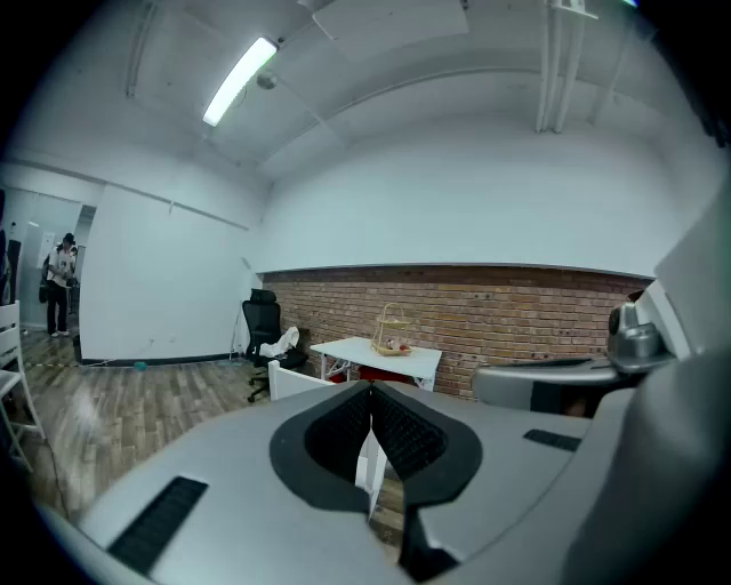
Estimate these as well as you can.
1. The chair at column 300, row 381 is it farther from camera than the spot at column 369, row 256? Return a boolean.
false
